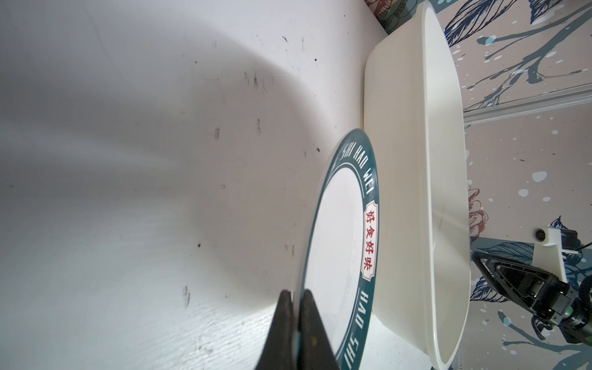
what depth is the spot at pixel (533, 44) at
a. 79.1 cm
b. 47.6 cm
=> b.
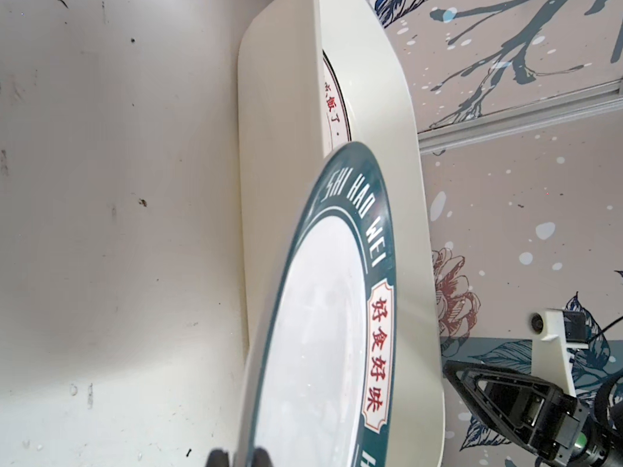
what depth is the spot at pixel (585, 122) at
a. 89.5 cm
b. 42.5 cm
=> a.
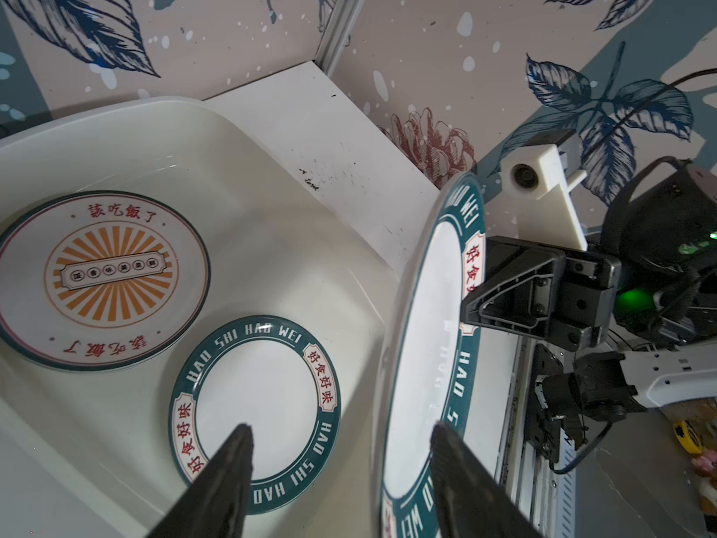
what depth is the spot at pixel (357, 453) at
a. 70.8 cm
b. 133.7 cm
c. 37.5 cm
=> c.
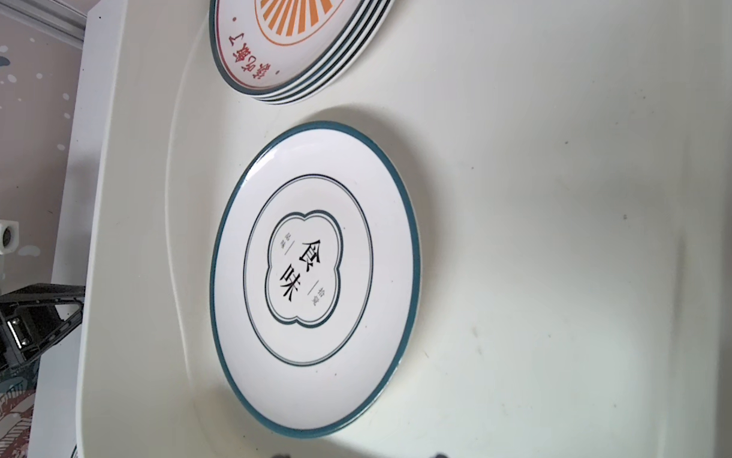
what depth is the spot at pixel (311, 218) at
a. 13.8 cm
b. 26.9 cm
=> b.
